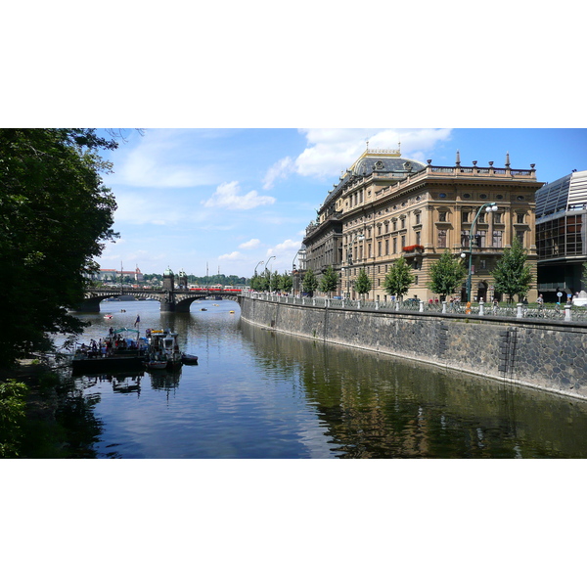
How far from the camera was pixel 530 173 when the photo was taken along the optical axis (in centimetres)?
5862

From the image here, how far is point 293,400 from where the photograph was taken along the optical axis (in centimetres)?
2783

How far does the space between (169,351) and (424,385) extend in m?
20.3

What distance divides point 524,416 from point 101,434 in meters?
19.0

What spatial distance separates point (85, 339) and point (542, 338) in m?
49.4

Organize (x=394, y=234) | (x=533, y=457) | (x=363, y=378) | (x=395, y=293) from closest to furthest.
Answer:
1. (x=533, y=457)
2. (x=363, y=378)
3. (x=395, y=293)
4. (x=394, y=234)

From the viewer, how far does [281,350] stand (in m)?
50.9

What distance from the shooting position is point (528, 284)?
53.9 meters

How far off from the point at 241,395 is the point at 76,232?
1306 cm

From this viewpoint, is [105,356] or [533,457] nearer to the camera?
[533,457]

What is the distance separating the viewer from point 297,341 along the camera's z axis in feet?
194

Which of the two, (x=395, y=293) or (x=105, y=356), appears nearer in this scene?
(x=105, y=356)

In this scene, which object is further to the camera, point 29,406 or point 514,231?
point 514,231

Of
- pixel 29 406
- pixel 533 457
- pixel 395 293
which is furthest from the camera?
pixel 395 293

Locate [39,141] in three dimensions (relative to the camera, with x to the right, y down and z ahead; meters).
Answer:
(-7.90, -4.74, 15.54)

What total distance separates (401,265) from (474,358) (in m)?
23.2

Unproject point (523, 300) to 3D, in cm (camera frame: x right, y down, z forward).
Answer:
(2398, 76, 5194)

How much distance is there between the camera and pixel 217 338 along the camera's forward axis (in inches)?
2522

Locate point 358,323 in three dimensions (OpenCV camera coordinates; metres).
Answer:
(6.52, 2.99, 50.00)

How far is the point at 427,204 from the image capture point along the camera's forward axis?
5903 centimetres

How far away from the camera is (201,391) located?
30.8 metres

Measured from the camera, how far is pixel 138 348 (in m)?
40.8

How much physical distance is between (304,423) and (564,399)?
12.8 m
